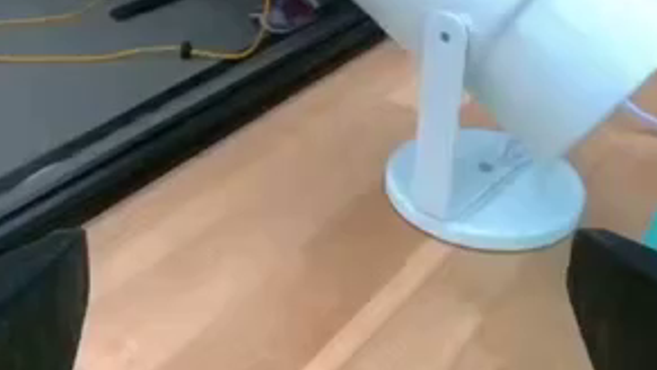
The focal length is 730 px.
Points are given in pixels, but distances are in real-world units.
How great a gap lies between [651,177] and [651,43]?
0.16 metres

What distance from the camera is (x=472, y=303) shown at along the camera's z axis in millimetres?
351

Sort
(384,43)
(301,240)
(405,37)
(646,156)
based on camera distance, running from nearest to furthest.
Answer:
(405,37)
(301,240)
(646,156)
(384,43)

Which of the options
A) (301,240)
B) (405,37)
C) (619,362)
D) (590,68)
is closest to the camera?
(619,362)

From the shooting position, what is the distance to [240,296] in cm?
34.7

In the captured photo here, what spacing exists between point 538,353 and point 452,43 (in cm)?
13.8

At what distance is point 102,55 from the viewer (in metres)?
2.16

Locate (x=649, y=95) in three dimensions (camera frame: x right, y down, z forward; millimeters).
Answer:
(227, -65, 538)

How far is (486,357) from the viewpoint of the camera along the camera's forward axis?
0.33 m

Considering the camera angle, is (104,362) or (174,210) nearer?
(104,362)

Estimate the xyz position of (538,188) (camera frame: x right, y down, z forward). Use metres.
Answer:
(0.113, 0.001, 0.410)

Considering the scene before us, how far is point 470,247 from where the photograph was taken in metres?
0.38

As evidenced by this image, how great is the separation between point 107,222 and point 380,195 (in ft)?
0.50

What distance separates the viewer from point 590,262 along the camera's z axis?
105 millimetres

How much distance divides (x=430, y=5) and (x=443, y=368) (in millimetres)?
155

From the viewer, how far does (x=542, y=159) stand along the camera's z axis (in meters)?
0.34

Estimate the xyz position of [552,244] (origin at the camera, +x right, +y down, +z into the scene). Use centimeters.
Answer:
(11.4, 3.0, 38.9)

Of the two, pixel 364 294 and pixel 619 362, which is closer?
pixel 619 362

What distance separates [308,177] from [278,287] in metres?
0.10

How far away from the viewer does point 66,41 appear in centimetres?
222.4

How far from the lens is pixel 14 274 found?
8.5cm

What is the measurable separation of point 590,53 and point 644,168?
0.18m

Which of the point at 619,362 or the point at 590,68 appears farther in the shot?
the point at 590,68
